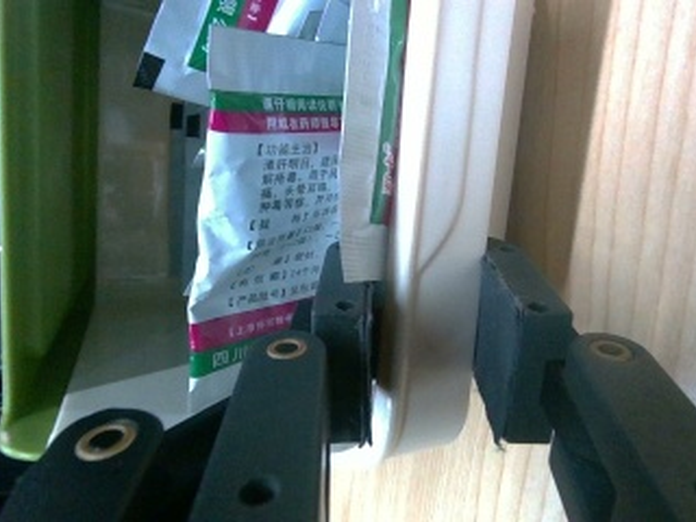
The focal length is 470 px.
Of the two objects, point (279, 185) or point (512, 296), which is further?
point (279, 185)

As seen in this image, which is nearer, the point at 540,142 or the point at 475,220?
the point at 475,220

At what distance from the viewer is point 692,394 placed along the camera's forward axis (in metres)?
0.096

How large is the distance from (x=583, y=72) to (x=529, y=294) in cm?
8.1

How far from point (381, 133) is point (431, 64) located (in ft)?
0.046

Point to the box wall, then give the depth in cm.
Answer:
(438, 196), 8.2 cm

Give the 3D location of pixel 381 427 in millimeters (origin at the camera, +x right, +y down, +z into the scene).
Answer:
(6, 31, 87)

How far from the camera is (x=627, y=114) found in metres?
0.111

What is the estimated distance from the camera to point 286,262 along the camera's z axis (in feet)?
0.331

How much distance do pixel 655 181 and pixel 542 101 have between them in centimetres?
4.5

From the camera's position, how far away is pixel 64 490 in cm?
4.9

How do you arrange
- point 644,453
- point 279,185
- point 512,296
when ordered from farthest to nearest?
point 279,185, point 512,296, point 644,453

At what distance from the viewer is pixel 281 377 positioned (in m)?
0.064

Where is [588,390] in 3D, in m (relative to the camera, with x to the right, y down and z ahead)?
(0.031, 0.017, 0.059)

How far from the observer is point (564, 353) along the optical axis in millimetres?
71

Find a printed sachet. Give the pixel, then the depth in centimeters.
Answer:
[264, 196], 9.3 centimeters

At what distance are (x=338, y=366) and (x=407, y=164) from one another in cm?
3.6

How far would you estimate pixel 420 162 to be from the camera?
0.080 metres

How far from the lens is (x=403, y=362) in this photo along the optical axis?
8.6 centimetres

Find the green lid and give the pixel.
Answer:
(46,218)
